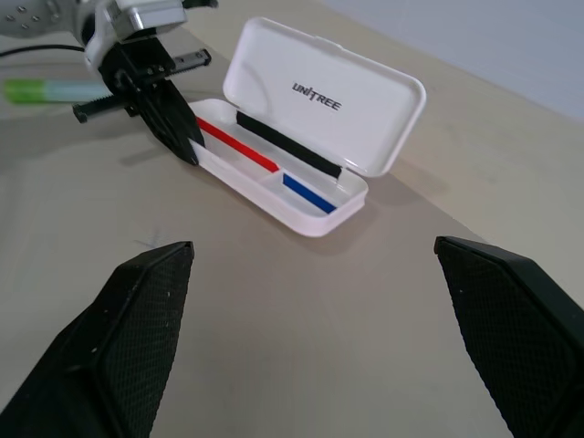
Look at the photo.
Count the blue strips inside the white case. There is one blue strip inside the white case.
Which would the camera see as farther away: the spot at (287,145) or point (535,323)? Reply in plain English. The spot at (287,145), by depth.
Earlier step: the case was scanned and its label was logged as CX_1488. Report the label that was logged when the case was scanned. CX_1488
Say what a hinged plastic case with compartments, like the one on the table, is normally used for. It is normally used for storing and carrying small items such as pens and pencils.
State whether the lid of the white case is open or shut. Open
